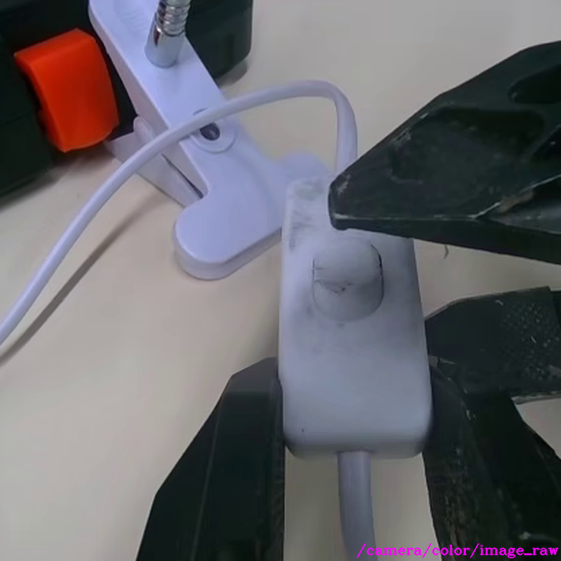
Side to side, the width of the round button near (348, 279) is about 1.1 cm.
